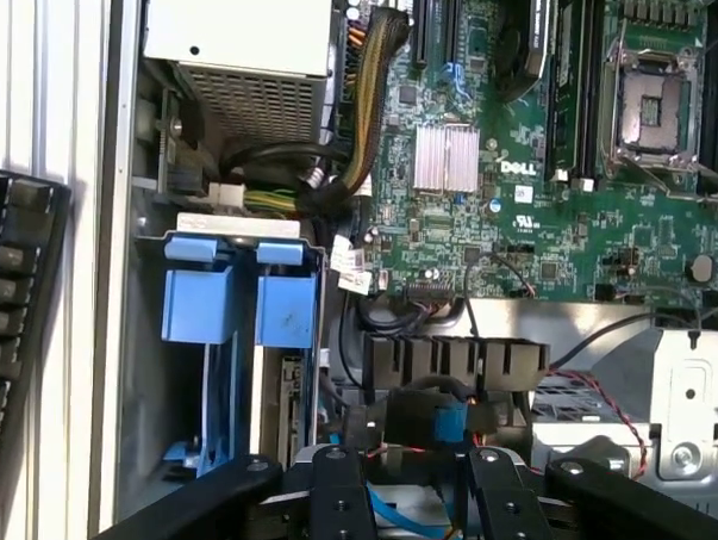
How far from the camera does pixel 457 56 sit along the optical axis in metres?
0.325

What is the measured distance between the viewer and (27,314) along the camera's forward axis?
0.962ft

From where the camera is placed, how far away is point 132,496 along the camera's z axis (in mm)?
180

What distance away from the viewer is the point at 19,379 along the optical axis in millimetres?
297

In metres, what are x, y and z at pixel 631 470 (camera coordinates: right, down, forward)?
(0.116, 0.085, 0.193)

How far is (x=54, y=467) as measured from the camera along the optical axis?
0.321 metres

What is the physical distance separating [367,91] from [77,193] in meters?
0.214

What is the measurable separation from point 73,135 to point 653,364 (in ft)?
1.283

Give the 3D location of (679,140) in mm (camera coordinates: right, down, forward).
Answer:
(238, -97, 342)

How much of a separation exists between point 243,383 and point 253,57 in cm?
14.1

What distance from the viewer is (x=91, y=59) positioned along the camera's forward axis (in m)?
0.319

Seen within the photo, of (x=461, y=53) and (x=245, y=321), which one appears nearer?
(x=245, y=321)

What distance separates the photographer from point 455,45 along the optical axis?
31.5cm

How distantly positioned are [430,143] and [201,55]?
0.181 metres

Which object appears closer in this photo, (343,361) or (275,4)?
(275,4)

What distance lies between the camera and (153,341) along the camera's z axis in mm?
184

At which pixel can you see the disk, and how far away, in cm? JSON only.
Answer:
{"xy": [285, 311], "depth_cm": 17.6}

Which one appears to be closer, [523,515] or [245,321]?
[523,515]
